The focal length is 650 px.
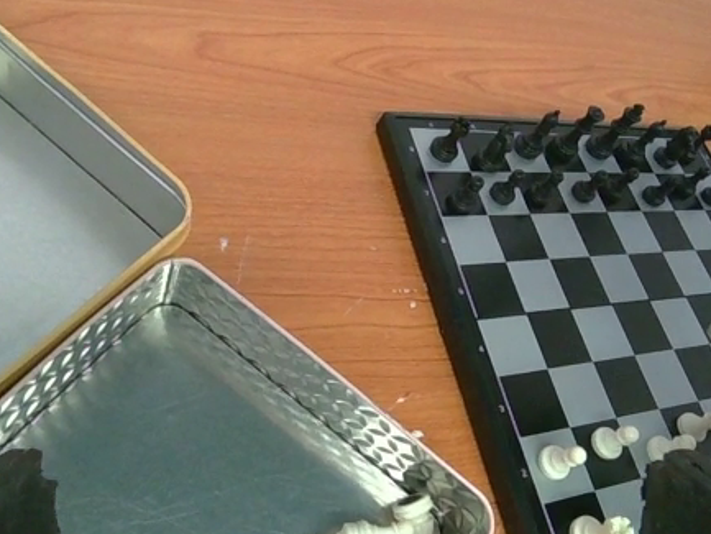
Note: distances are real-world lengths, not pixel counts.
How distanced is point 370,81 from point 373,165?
72 millimetres

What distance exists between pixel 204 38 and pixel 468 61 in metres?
0.196

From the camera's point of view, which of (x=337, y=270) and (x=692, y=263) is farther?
(x=692, y=263)

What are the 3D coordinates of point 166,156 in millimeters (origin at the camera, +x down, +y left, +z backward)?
(-59, 101, -342)

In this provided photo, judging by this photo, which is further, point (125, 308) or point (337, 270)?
point (337, 270)

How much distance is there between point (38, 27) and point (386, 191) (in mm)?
219

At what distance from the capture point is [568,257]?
38.9cm

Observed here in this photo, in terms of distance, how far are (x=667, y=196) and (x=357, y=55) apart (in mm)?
239

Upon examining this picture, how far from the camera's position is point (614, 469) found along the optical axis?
32.6 cm

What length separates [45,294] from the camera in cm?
28.1

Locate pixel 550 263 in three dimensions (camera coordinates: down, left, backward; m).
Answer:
(-0.002, -0.115, -0.381)

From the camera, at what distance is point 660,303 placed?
0.397m

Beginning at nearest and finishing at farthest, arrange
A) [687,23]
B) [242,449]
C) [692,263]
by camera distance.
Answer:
[242,449], [692,263], [687,23]

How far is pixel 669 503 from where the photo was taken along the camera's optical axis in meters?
0.094

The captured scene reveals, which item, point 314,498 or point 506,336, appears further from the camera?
point 506,336

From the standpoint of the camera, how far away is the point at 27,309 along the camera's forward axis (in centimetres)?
27.6

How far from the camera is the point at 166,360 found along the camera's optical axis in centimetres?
28.5

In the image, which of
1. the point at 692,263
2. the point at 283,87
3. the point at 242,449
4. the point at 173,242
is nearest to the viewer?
the point at 173,242

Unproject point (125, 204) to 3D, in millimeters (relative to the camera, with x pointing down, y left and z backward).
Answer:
(-31, 113, -311)

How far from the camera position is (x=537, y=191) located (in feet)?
1.307

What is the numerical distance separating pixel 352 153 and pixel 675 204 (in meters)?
0.236

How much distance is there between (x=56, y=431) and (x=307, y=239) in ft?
0.509

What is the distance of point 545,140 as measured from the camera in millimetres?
435
